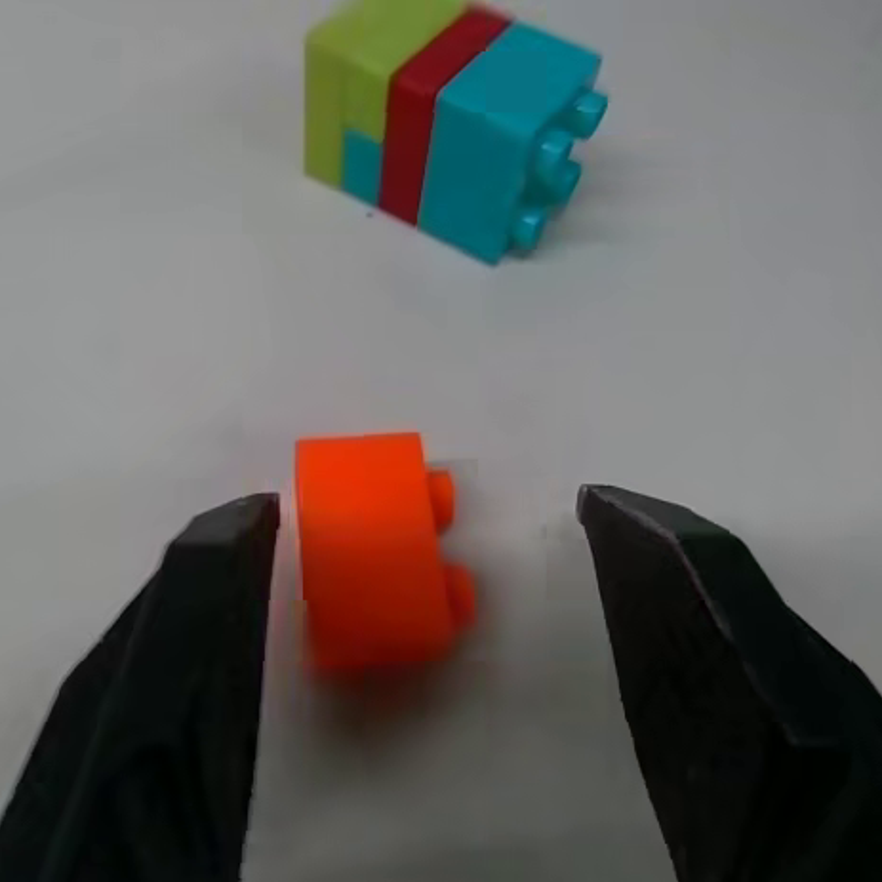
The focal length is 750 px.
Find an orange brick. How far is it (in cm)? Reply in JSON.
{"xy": [376, 549], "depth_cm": 10.3}
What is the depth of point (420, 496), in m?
0.107
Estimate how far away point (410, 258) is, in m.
0.159
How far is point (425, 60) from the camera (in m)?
0.145
